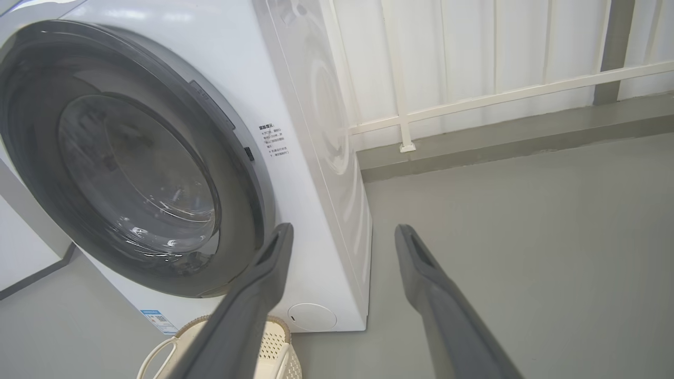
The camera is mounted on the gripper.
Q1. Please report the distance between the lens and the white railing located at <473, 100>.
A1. 114.1 centimetres

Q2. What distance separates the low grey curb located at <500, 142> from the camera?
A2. 108.7 centimetres

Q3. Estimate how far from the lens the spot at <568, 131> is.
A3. 100.8 centimetres

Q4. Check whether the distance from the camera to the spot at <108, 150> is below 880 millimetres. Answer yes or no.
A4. yes

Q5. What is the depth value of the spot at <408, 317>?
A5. 61.8 centimetres

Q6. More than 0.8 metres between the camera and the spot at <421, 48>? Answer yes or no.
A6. yes

